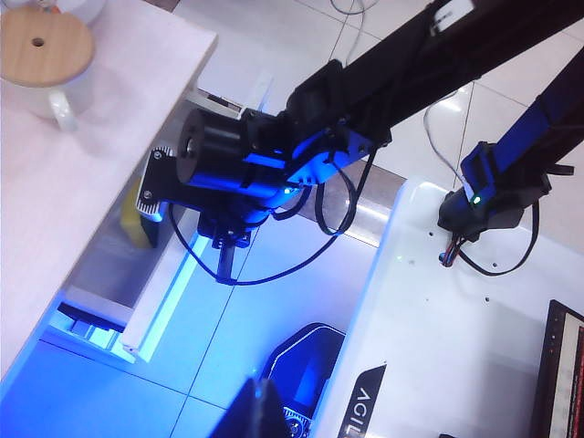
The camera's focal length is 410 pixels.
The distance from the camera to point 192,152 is 0.320 m.
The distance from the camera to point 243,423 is 0.080 m.
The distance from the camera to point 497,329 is 0.509 m.
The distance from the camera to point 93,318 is 0.548 m.
